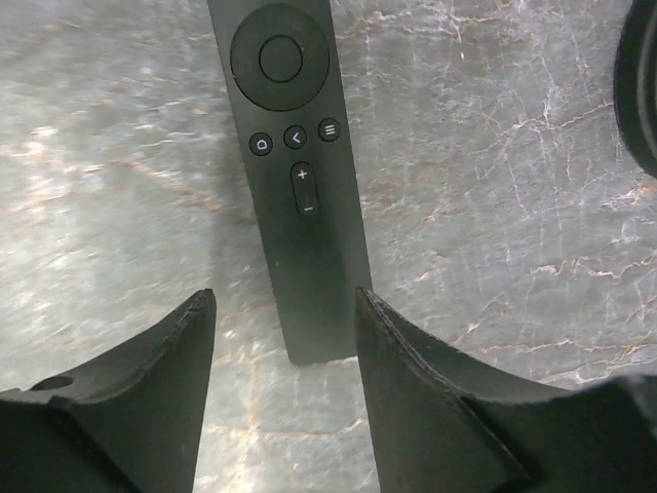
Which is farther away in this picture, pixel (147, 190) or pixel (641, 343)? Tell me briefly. It's pixel (641, 343).
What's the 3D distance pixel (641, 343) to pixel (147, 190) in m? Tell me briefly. 0.253 meters or so.
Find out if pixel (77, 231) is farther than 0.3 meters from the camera no
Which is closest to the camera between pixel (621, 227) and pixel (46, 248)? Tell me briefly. Should be pixel (46, 248).
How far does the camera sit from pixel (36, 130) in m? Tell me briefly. Around 0.140 meters.
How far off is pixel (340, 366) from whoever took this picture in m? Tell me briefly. Estimated at 0.200 meters.
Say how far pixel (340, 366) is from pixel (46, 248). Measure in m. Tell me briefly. Approximately 0.129 meters.
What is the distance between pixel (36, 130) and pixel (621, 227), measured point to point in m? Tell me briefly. About 0.247 meters, straight-line.
